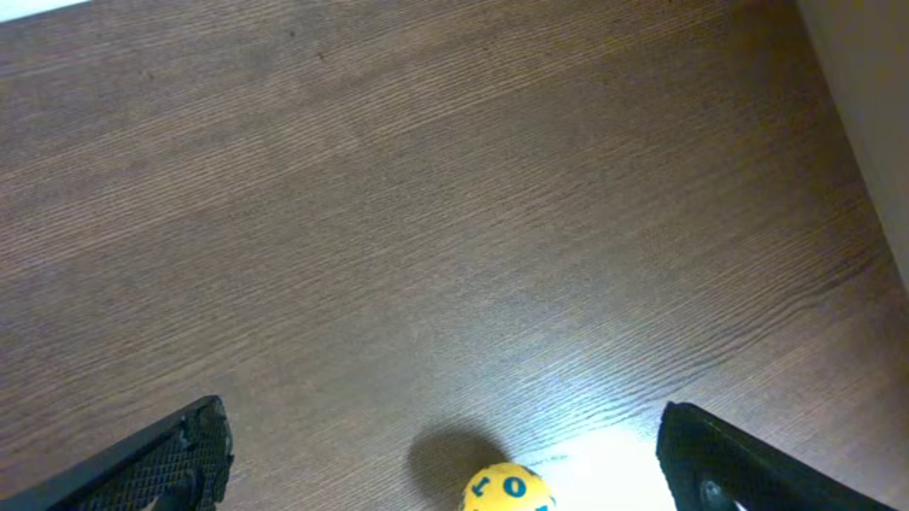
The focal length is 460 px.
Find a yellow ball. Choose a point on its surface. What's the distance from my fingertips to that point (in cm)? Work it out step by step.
Where the fingertips would meet: pixel (449, 423), depth: about 9.5 cm
Yellow ball: pixel (506, 488), depth: about 28.4 cm
Ahead = object depth - fingertip depth = 28.4 - 9.5 = 18.9 cm
Right of the fingertips: about 3.5 cm
Down from the fingertips: about 11.1 cm
Distance = sqrt(ahead^2 + right^2 + down^2) = sqrt(18.9^2 + 3.5^2 + 11.1^2) = 22.2 cm
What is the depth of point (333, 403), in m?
0.314
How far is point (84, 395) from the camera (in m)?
0.281
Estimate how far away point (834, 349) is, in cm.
41.8
